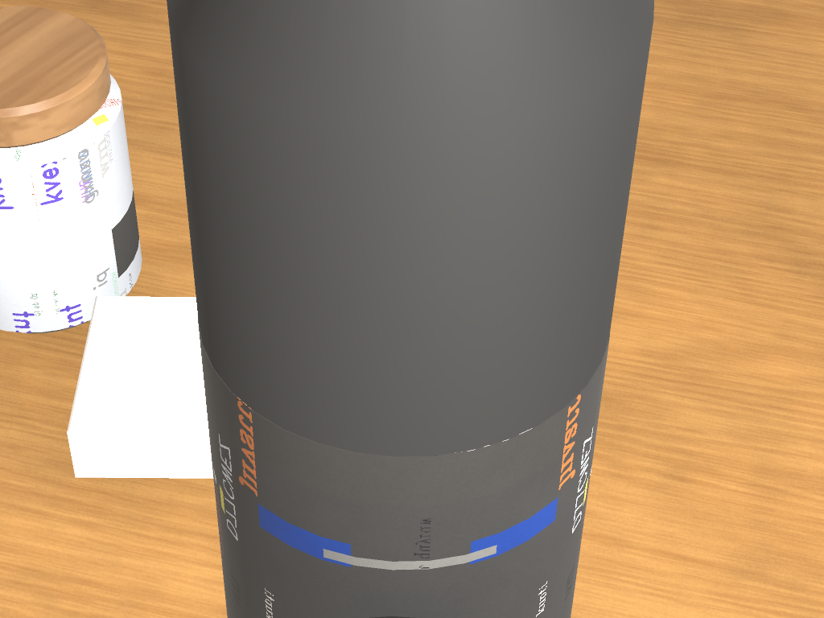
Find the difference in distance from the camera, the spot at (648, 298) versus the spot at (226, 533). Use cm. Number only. 21.4
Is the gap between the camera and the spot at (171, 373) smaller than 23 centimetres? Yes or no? No
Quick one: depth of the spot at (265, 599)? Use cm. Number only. 35.6
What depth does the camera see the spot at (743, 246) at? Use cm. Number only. 59.8
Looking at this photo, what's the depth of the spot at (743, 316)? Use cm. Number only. 56.9
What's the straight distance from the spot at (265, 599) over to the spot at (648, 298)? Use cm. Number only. 25.9
